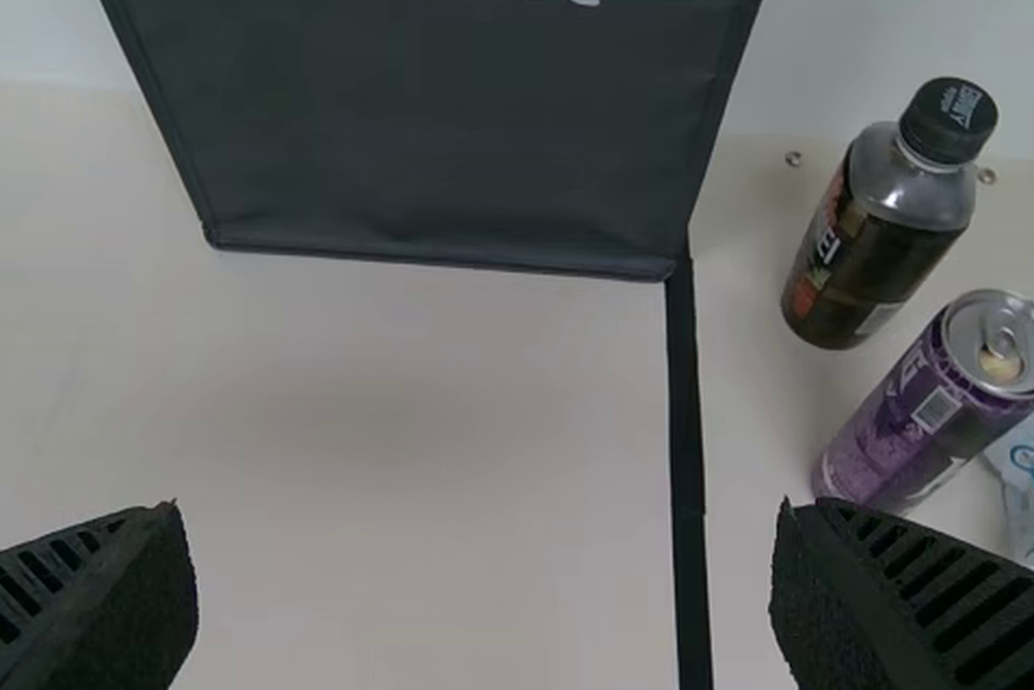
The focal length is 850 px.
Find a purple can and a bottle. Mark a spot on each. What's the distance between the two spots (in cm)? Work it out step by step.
Purple can: pixel (987, 362), depth ≈ 35.3 cm
Bottle: pixel (896, 206), depth ≈ 42.3 cm
Difference across the image ≈ 8.7 cm
Depth difference = 42.3 − 35.3 = 7.0 cm
Distance = √(difference across the image² + depth difference²) = √(8.7² + 7.0²) = 11.2 cm
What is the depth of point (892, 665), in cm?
8.1
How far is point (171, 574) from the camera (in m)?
0.11
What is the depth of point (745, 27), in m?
0.38
